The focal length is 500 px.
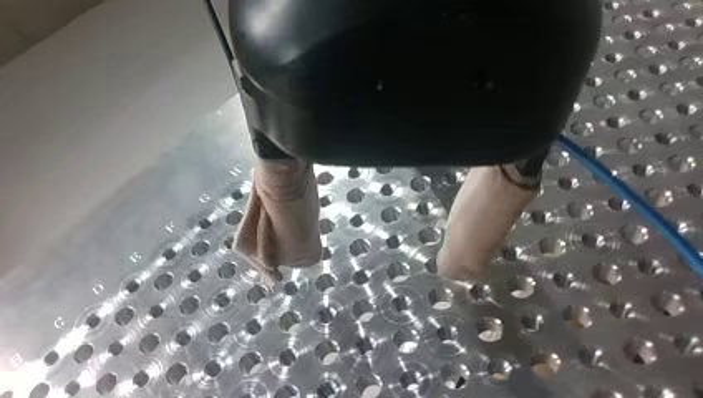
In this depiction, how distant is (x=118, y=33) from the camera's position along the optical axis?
1868 mm

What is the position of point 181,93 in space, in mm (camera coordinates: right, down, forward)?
(-529, -364, 1522)

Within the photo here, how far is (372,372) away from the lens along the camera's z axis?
170 mm

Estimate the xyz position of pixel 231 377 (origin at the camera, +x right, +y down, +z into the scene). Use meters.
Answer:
(-0.045, 0.058, 0.180)

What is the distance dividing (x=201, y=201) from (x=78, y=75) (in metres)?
1.804

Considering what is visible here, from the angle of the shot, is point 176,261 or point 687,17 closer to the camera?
point 176,261

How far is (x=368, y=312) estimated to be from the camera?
184 millimetres

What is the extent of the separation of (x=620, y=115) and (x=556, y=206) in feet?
0.189

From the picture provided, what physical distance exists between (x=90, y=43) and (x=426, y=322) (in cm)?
207.9

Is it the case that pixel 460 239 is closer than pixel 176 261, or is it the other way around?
pixel 460 239

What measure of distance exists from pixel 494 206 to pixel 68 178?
4.923ft

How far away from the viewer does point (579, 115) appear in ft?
0.727

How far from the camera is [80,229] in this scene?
0.801 ft

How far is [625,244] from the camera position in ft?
0.587

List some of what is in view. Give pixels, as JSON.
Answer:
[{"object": "blue cable", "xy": [639, 206]}]

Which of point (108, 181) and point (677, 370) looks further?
point (108, 181)

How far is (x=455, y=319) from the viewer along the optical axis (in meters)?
0.175

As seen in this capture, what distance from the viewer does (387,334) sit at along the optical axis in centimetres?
17.7
